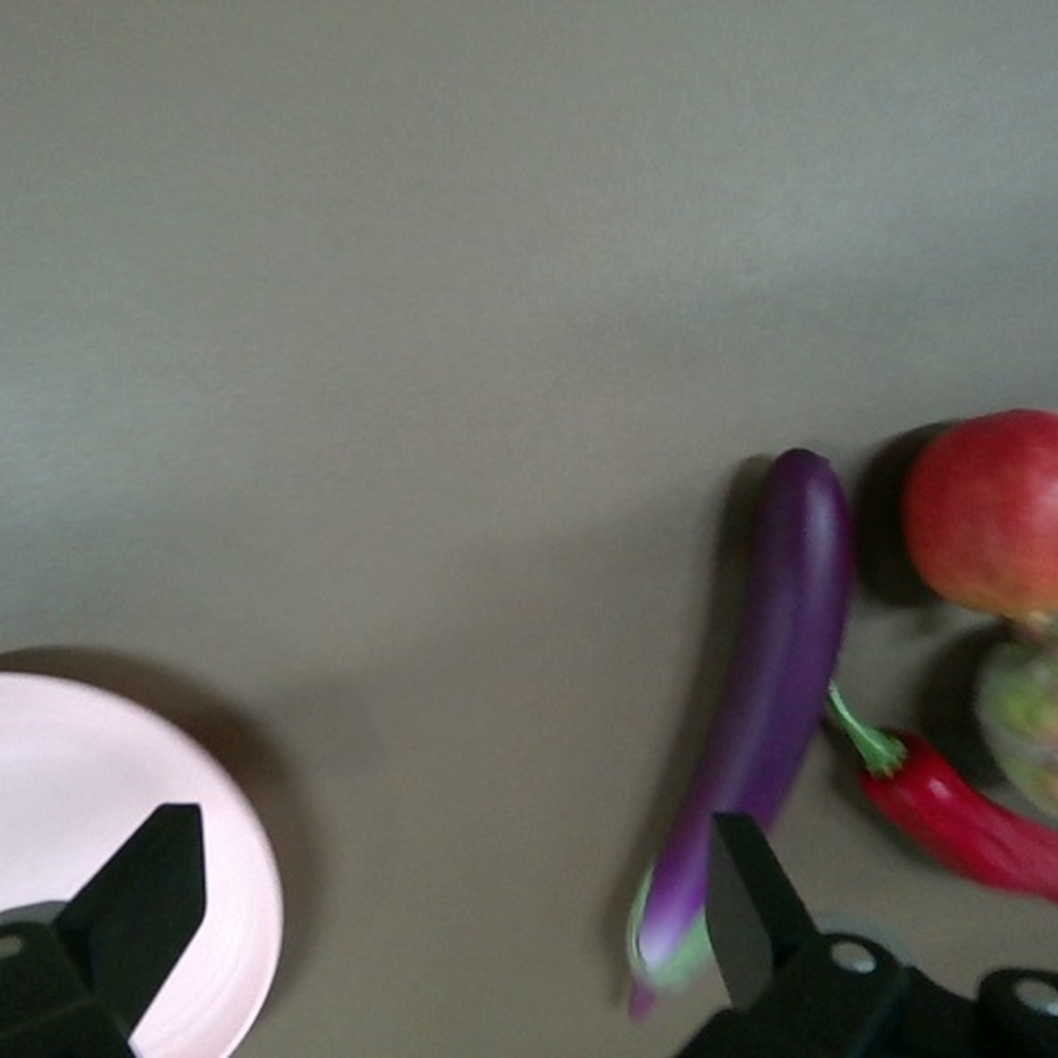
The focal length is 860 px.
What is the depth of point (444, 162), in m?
0.31
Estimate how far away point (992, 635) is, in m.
0.36
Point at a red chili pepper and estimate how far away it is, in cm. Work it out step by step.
Position in the image: (1001, 849)
Edges: (935, 856), (978, 792)
Apparent size = √((978 - 935)² + (856 - 792)²) = 77 px
Actual size ≈ 3.2 cm
Distance = focal length · actual size / apparent size = 860 · 3.2 / 77 = 35.7 cm
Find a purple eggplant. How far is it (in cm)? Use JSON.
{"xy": [801, 541], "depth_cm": 30.8}
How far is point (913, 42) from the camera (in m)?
0.31
